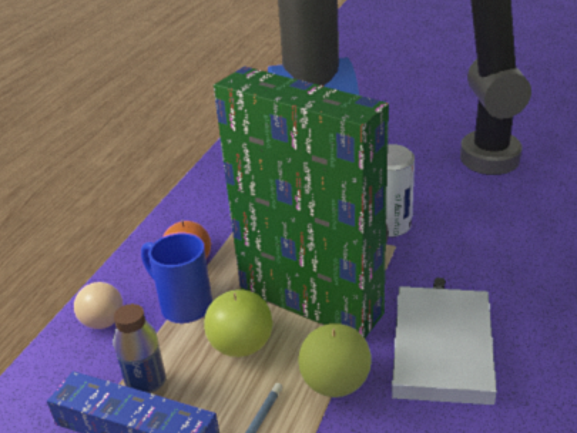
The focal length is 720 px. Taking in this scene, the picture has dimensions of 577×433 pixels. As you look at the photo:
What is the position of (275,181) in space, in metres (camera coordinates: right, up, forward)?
(-0.014, 0.039, 0.805)

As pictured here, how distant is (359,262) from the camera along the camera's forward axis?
2.611 feet

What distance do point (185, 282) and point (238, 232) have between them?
0.282 ft

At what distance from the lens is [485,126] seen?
1120mm

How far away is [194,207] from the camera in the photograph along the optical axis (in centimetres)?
112.3

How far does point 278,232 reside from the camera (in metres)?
0.849

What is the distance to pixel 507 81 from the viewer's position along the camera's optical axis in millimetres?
1052

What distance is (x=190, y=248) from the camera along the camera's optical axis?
0.922 m

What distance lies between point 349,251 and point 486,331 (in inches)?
7.76

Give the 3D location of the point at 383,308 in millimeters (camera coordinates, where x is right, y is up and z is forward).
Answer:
(120, -115, 894)

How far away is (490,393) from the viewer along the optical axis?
767 millimetres

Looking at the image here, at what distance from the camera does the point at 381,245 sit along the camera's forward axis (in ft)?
2.704

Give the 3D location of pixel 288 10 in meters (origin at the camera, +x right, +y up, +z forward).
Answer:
(0.000, 0.260, 0.907)

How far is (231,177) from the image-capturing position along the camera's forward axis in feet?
2.770
